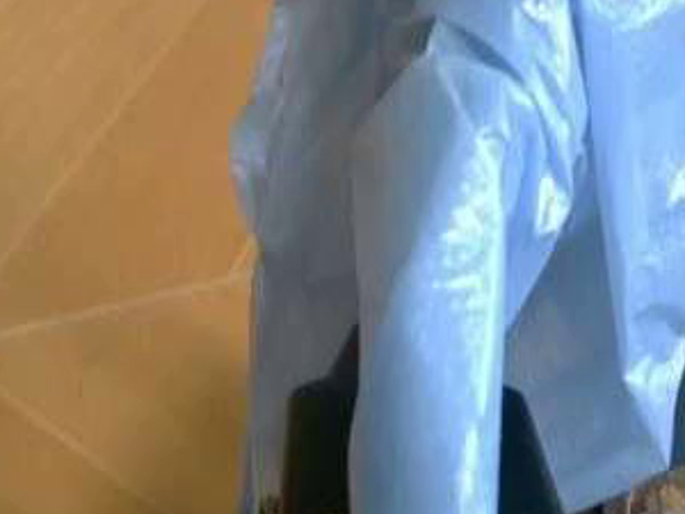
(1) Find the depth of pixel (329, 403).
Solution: Roughly 11.8 cm.
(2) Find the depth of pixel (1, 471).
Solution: Roughly 46.1 cm.
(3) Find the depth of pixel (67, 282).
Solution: Roughly 53.2 cm.
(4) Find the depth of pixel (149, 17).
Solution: Roughly 66.7 cm.
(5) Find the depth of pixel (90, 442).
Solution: Roughly 47.8 cm.
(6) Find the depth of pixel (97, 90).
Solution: Roughly 61.9 cm.
